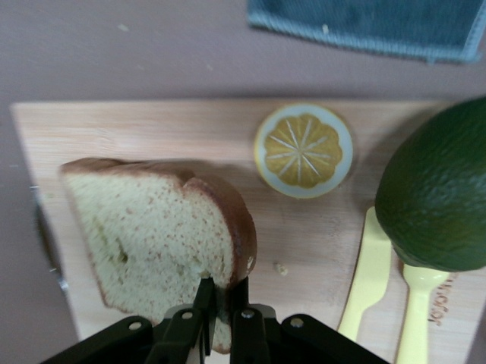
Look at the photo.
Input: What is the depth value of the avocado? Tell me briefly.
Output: Somewhere near 11.9 cm.
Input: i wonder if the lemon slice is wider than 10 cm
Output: No.
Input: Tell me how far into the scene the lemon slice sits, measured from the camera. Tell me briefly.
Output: About 17.7 cm from the camera.
